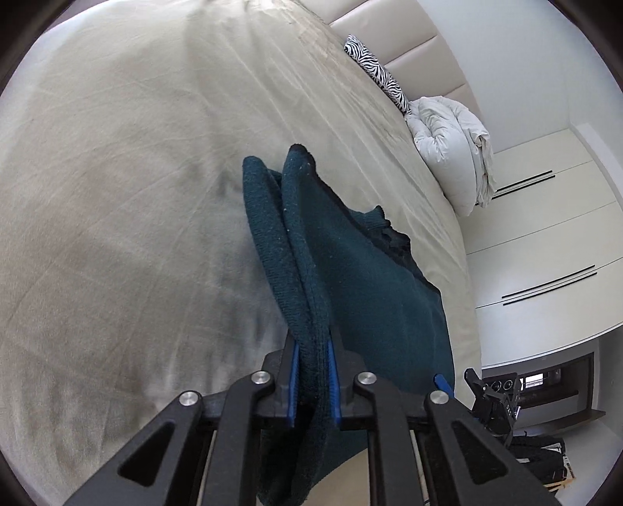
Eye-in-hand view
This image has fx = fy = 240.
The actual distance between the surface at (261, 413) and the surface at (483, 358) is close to 211.1cm.
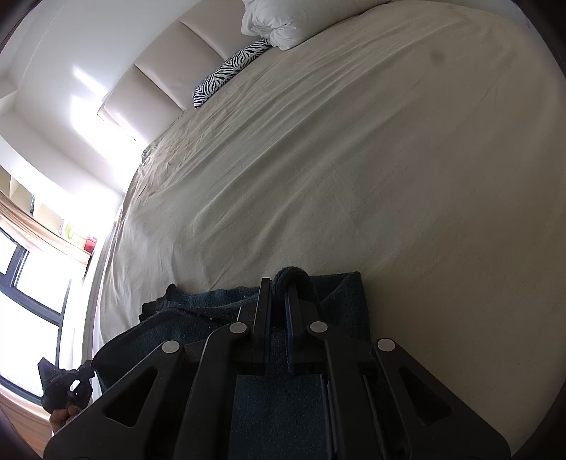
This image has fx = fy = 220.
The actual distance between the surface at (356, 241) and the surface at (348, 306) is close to 5.6cm.
